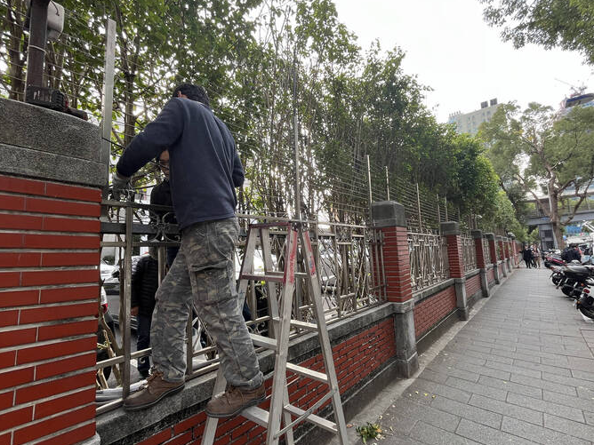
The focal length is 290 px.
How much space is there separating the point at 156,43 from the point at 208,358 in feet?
8.59

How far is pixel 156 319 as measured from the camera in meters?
1.83

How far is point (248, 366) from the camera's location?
1.70 m

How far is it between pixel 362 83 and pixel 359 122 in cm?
118

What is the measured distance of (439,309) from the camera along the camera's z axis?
21.1ft

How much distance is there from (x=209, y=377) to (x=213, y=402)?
0.38 m

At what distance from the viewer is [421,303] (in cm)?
547

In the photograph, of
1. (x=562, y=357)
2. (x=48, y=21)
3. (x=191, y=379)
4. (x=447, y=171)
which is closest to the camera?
(x=48, y=21)

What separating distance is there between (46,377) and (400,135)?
287 inches

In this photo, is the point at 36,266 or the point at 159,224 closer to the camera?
the point at 36,266

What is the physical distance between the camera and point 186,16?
2.73 meters

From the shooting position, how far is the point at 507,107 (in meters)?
29.0

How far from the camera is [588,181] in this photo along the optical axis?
27.4m

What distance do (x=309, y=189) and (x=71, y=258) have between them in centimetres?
269

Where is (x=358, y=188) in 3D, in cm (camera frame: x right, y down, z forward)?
(101, -54, 463)

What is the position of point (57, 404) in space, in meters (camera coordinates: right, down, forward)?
(-1.02, 0.78, 1.26)

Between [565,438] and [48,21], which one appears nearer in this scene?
[48,21]

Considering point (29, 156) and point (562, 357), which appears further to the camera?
point (562, 357)

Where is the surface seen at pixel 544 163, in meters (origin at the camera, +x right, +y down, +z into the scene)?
(24.37, -5.75, 27.78)

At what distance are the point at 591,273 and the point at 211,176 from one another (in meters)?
12.5

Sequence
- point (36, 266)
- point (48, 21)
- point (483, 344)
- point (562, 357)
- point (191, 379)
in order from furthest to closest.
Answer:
1. point (483, 344)
2. point (562, 357)
3. point (191, 379)
4. point (48, 21)
5. point (36, 266)

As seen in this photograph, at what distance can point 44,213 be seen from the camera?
1322mm

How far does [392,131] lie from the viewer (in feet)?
22.3
